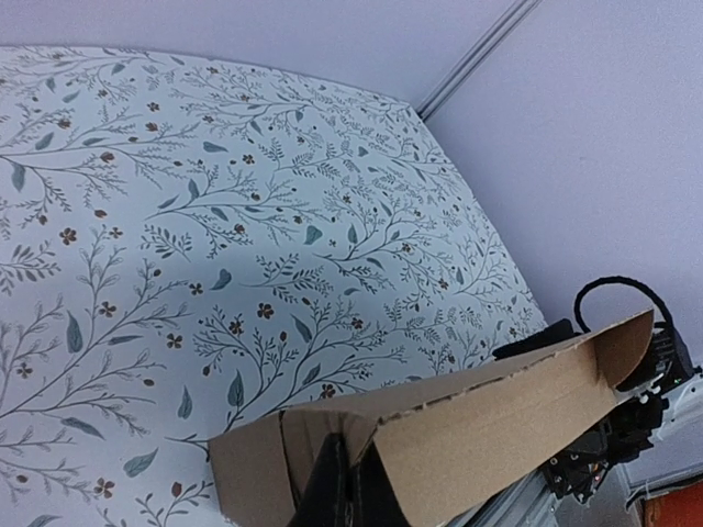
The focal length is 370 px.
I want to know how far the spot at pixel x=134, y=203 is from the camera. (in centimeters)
32.3 cm.
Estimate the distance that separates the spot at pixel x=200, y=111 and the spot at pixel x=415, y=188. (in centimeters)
36.7 cm.
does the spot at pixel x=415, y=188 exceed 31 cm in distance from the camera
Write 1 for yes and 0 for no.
1
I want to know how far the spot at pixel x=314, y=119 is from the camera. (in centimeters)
57.3 cm.
